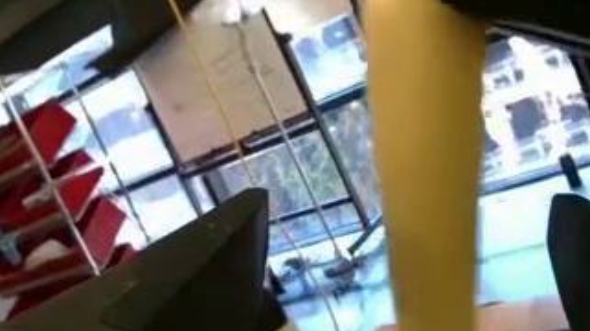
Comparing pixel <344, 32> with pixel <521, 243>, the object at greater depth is pixel <344, 32>.
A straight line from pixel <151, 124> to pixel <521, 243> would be 251 cm long.
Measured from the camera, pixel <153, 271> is 8 cm away.
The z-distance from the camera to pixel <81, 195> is 390 cm.
